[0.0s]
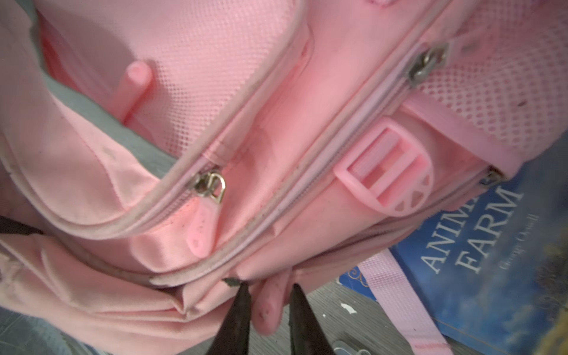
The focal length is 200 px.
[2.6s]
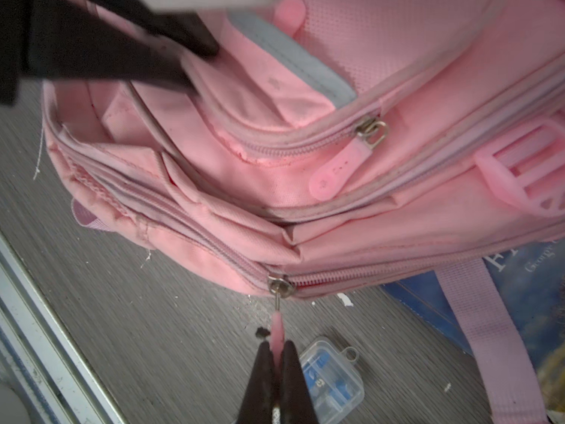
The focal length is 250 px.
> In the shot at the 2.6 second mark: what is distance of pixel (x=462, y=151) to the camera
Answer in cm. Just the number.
10.0
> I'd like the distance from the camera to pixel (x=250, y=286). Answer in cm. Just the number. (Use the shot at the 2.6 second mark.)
11.7
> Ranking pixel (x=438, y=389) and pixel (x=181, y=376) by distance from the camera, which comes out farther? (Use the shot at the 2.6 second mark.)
pixel (x=181, y=376)
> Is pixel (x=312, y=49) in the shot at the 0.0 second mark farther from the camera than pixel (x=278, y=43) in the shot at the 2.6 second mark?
no
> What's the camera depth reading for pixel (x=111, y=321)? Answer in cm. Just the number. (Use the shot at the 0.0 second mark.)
10.1
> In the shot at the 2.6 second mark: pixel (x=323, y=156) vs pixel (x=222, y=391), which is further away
pixel (x=222, y=391)
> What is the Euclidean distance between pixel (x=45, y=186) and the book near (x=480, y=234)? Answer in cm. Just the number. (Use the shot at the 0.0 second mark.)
23.7
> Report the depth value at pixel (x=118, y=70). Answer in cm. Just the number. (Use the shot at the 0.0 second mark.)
8.4
